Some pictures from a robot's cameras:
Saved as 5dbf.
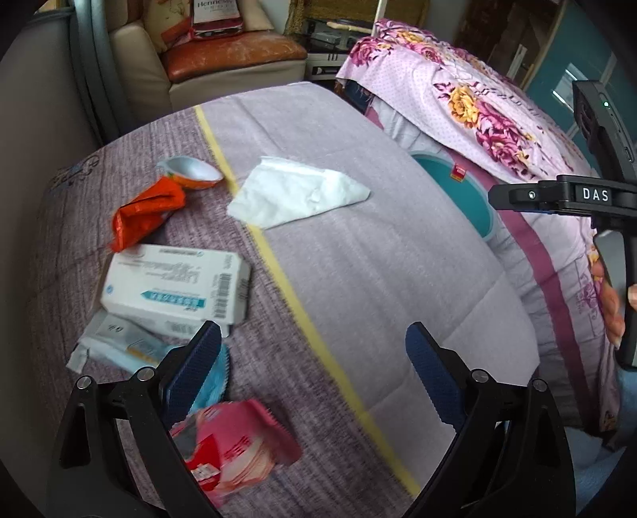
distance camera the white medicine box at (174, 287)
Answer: Roughly 17.3 cm
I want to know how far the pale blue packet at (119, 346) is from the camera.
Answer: Roughly 12.4 cm
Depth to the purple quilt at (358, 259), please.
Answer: Roughly 22.9 cm
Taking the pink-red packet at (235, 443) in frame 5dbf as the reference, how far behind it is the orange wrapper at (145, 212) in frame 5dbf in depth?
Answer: Roughly 7.5 cm
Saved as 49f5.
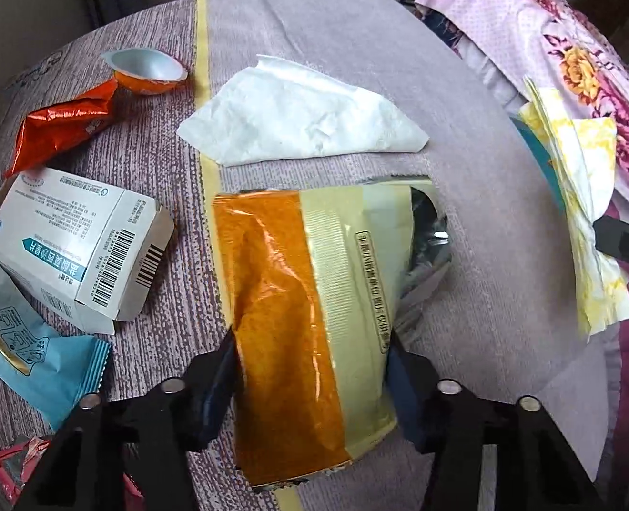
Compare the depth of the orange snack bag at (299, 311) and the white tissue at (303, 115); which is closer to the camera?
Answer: The orange snack bag
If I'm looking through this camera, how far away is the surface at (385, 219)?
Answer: Roughly 10.3 cm
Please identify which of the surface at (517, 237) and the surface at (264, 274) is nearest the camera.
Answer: The surface at (264, 274)
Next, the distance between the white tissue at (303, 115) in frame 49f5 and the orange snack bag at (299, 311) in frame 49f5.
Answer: Roughly 11.8 cm
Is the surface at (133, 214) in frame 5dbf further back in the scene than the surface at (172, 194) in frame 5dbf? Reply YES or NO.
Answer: NO
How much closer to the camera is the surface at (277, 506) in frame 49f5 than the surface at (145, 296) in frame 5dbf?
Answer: 6.9 cm
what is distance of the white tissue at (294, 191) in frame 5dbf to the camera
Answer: Roughly 24.6 cm
